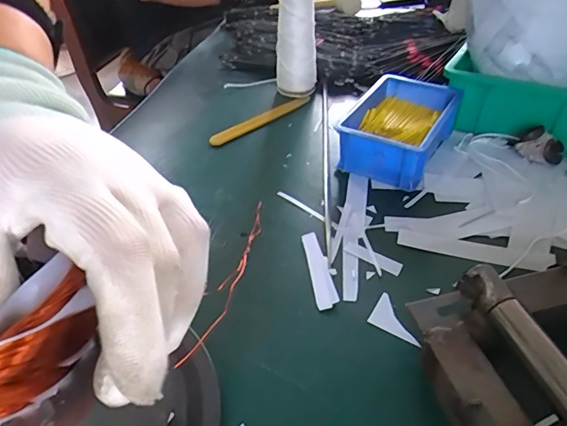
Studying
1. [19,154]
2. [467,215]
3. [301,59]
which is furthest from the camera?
[301,59]

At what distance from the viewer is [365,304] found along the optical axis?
349mm

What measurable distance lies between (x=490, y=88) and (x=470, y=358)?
0.326m

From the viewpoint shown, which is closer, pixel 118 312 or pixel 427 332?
pixel 118 312

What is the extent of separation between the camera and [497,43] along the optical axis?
1.679ft

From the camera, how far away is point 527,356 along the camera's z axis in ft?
0.858

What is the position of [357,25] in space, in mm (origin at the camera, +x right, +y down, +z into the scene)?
(121, -308, 721)

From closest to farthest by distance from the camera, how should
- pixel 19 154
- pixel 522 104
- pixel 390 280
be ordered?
pixel 19 154 < pixel 390 280 < pixel 522 104

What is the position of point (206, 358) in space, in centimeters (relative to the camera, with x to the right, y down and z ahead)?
(-5.2, 10.0, 29.9)

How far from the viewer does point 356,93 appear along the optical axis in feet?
2.064

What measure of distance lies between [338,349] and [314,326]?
0.086 feet

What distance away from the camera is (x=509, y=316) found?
0.919 ft

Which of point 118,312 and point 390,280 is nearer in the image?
point 118,312

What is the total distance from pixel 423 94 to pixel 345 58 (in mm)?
177

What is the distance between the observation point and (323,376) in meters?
0.306

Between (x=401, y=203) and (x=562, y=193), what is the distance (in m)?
0.161

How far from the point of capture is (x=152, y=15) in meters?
1.182

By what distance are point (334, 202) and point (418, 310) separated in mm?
170

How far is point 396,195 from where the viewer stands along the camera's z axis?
451mm

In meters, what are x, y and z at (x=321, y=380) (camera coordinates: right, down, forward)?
(0.027, 0.116, 0.304)

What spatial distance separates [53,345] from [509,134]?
1.736ft

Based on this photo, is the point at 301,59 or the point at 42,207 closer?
the point at 42,207

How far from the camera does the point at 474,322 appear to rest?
0.295m
